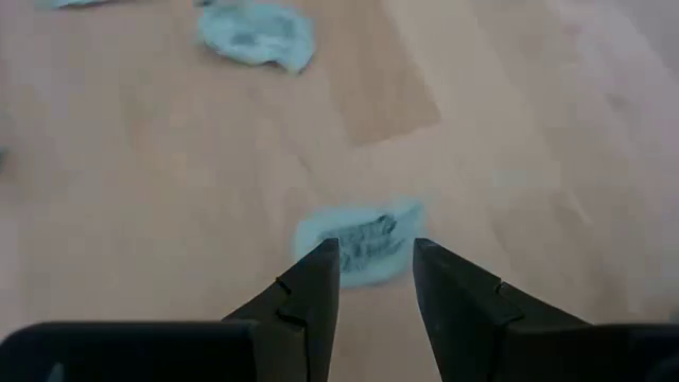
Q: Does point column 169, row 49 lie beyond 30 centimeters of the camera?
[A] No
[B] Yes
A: [A]
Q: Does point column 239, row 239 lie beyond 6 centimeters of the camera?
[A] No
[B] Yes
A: [B]
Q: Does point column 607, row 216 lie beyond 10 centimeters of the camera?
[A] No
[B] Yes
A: [B]
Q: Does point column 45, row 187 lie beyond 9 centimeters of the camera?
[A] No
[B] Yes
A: [B]
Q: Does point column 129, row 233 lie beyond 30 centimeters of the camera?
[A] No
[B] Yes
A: [A]
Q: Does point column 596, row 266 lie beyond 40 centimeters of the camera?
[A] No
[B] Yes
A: [A]
